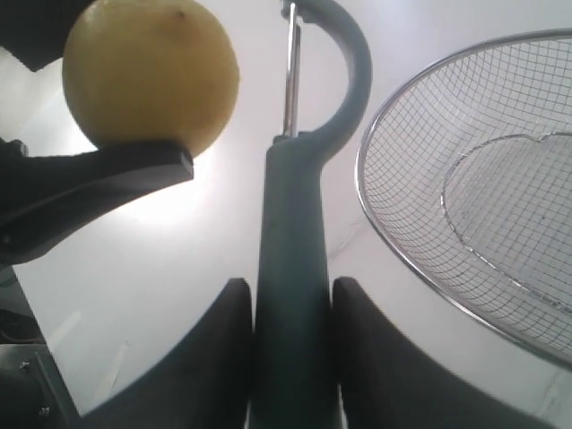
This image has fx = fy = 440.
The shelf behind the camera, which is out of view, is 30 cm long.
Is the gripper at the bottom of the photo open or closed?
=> It is closed around a grey-green handle.
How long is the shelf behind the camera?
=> The shelf behind the camera is 30 cm long.
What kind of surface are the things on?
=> They are on a plain, whitish surface.
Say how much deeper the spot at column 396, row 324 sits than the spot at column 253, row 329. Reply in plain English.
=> I'd say 214mm.
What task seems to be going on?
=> Picking and placing kitchen items
